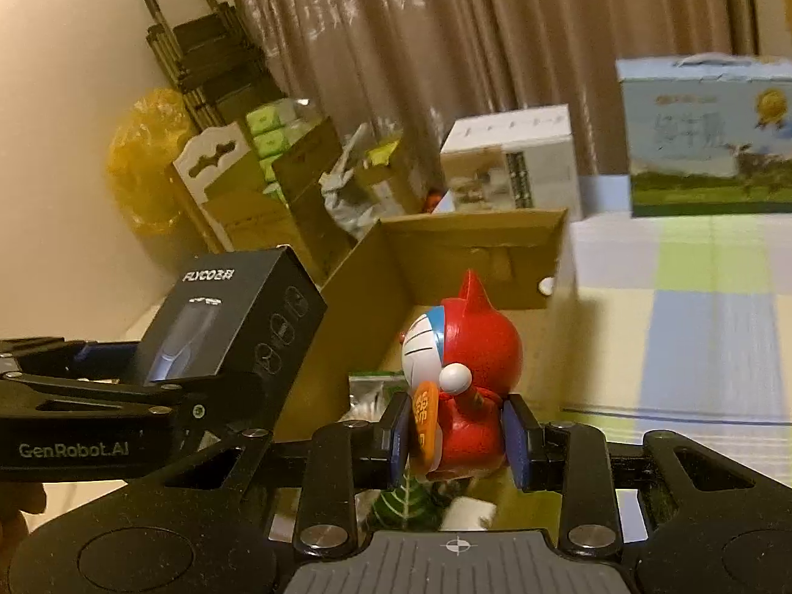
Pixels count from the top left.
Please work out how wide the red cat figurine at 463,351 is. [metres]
approximately 0.036m
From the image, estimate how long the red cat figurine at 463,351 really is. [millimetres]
approximately 56mm
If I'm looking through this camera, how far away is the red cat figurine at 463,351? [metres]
approximately 0.136m
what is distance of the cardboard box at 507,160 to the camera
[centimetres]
approximately 58.7cm
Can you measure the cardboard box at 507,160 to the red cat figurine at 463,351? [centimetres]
approximately 49.6cm
